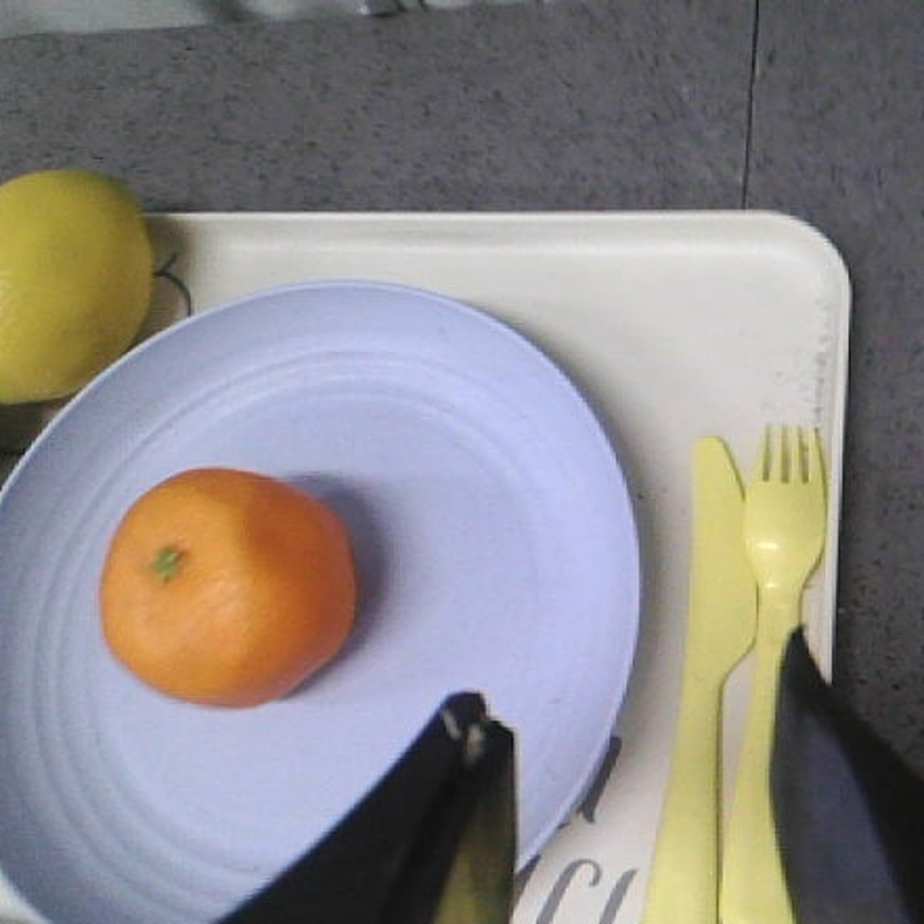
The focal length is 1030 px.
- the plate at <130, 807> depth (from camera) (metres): 0.326
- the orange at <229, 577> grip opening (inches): 2.7
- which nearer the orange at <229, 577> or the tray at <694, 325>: orange
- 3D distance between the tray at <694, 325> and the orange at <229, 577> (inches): 6.7
